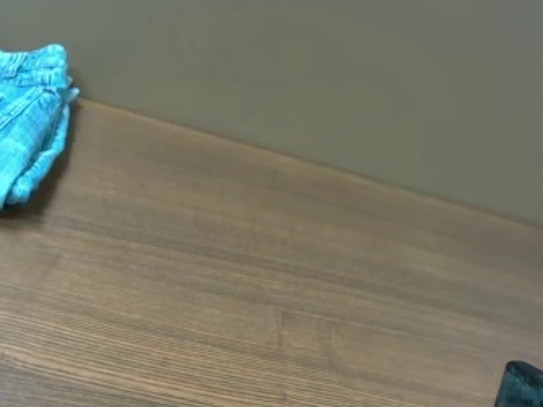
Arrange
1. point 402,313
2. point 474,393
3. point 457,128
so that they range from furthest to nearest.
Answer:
1. point 457,128
2. point 402,313
3. point 474,393

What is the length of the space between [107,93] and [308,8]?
234mm

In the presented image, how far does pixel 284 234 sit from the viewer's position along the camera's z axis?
48.0 cm

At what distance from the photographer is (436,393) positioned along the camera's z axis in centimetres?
37.1

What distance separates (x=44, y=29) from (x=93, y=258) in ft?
0.970

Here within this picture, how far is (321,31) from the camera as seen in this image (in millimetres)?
543

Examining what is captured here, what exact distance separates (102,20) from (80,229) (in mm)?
253

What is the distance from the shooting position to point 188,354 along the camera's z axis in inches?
12.87

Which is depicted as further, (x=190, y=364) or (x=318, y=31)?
(x=318, y=31)

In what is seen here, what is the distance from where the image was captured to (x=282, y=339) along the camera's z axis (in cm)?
36.6

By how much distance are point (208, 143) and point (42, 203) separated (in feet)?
0.727

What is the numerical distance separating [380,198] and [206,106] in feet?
0.731

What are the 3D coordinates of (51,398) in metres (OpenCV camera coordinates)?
(-0.116, 0.102, 0.270)

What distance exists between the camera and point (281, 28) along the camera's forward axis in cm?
54.1

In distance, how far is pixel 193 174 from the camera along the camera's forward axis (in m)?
0.515

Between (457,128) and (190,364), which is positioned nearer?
(190,364)

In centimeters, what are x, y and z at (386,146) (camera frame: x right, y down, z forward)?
(13.2, -6.6, 61.7)

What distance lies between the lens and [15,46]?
0.544 metres

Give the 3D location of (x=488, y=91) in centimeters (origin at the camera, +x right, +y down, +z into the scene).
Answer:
(23.6, -12.2, 58.2)

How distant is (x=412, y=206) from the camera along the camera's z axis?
24.30 inches

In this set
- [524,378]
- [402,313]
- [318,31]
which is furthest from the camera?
[318,31]

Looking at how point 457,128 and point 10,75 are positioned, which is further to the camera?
point 457,128

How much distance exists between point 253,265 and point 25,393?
0.201 metres
